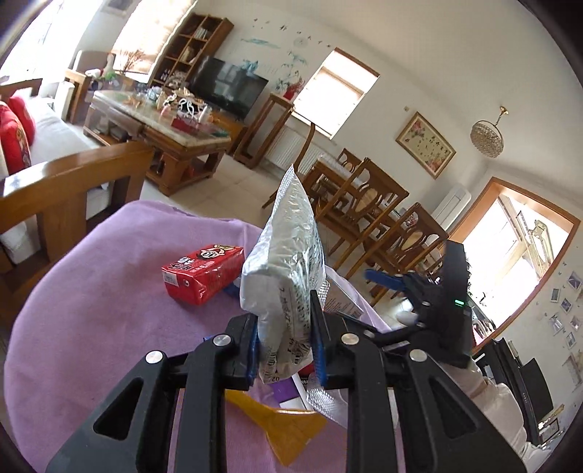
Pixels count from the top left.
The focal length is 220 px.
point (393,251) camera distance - 1.850 metres
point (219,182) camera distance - 2.224 metres
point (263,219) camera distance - 2.153 metres
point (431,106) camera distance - 2.609 metres
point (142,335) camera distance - 0.163 metres
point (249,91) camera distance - 2.785 metres
